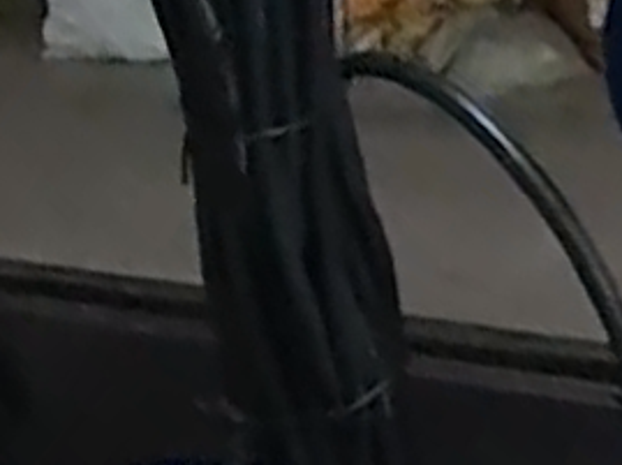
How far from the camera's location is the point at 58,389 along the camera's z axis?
1.255 metres

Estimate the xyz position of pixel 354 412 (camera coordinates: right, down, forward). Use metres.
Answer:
(0.015, 0.061, 0.516)

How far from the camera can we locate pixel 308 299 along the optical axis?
0.487 meters

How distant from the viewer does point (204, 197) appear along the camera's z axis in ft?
1.525

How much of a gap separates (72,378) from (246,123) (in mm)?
860

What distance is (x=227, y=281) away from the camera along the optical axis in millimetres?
486

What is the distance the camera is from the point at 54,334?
1229 mm

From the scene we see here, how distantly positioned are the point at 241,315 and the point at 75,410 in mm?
810

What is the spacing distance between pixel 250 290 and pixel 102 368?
81.5cm

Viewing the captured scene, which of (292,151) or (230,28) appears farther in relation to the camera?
(292,151)

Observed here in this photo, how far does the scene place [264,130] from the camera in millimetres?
441

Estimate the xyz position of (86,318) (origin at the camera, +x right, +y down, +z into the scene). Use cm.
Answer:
(-18.8, 7.2, 125.4)

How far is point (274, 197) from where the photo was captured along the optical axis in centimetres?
45.6

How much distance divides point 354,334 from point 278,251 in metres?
0.051

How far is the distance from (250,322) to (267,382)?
28mm

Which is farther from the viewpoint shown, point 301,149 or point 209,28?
point 301,149

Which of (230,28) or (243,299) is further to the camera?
(243,299)

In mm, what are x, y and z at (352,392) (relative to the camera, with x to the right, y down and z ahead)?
(14, 54, 512)

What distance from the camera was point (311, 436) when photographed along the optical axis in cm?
52.0

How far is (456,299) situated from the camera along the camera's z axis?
1.637 metres

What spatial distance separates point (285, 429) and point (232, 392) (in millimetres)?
23
